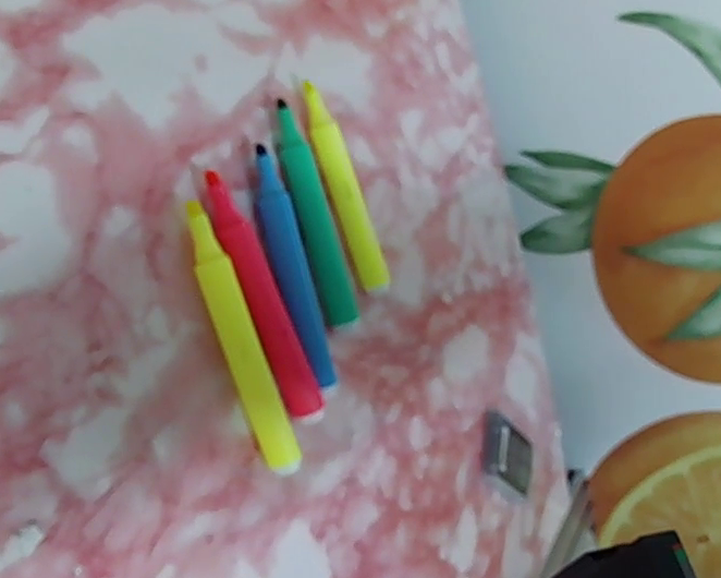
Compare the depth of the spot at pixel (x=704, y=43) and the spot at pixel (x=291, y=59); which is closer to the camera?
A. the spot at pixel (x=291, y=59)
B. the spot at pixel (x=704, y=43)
A

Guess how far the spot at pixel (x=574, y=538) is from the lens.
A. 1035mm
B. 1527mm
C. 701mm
C

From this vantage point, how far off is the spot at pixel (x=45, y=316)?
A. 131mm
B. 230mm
B

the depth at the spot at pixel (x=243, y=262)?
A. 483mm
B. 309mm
B

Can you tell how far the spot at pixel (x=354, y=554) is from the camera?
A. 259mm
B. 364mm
B

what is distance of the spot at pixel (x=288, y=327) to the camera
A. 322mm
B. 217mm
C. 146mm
A

